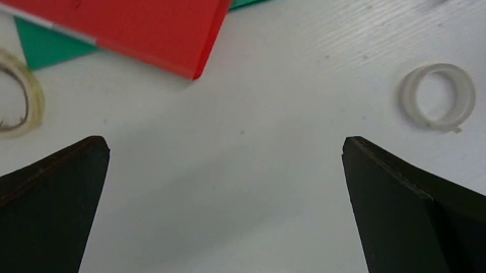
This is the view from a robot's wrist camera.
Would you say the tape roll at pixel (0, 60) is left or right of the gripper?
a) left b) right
a
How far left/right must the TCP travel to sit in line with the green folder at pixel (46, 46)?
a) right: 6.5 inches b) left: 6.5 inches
b
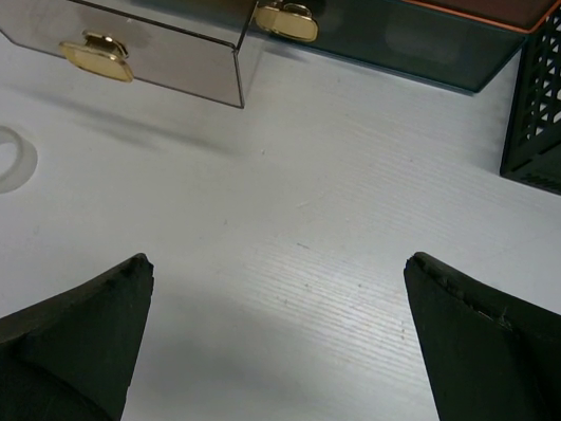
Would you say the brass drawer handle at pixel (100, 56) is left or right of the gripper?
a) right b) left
b
